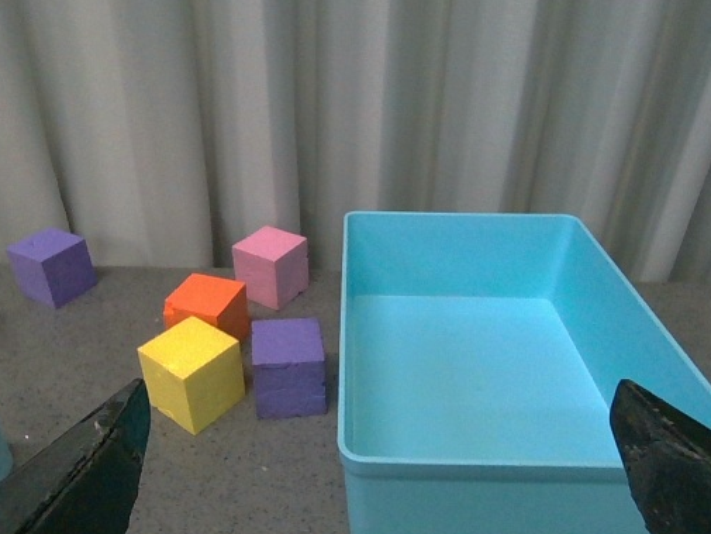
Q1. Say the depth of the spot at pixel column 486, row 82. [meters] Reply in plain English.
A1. In camera coordinates, the spot at pixel column 486, row 82 has a depth of 0.608 m.

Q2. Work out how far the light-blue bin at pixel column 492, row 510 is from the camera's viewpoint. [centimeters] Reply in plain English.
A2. The light-blue bin at pixel column 492, row 510 appears at a camera distance of 33.5 cm.

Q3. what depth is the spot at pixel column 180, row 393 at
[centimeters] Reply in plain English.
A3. From where the picture was taken, the spot at pixel column 180, row 393 is about 42.6 cm away.

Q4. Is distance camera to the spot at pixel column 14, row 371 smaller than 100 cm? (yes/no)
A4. yes

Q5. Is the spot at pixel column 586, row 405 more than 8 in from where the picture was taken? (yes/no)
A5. yes

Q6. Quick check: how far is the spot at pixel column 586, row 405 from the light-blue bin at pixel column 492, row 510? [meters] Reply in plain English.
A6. The straight-line distance between the spot at pixel column 586, row 405 and the light-blue bin at pixel column 492, row 510 is 0.198 m.

